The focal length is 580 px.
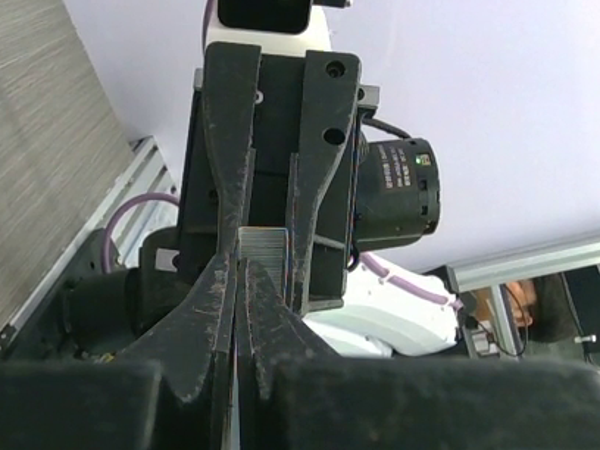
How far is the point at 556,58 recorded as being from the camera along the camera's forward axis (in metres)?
0.642

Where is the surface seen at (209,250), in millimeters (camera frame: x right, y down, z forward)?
(-35, 10, 219)

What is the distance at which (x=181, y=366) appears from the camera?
0.256 ft

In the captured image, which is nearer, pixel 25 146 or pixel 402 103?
pixel 25 146

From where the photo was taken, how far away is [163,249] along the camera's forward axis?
0.406 m

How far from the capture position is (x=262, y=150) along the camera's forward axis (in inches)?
8.78

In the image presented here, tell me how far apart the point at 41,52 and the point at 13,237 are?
0.199 meters

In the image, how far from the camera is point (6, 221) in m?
0.412

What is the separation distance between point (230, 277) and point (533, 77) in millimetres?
618

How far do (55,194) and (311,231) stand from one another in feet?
1.202

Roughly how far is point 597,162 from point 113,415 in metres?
0.775

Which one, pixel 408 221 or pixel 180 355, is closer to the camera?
pixel 180 355

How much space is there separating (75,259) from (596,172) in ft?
1.974

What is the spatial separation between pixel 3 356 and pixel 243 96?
0.913 ft

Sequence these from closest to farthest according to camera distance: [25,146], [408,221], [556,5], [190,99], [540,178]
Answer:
[408,221], [25,146], [556,5], [190,99], [540,178]

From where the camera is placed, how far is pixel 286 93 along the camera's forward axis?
0.751 feet

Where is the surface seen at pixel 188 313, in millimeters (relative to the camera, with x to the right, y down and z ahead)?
(-20, 16, 101)

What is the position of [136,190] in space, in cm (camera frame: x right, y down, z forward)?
(-18.6, -3.9, 63.7)

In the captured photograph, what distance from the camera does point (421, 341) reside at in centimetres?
49.8

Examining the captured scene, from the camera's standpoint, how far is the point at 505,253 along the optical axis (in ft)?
2.555

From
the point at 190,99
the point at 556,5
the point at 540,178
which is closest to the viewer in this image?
the point at 556,5

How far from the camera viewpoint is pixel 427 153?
316 millimetres

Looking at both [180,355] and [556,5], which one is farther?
[556,5]
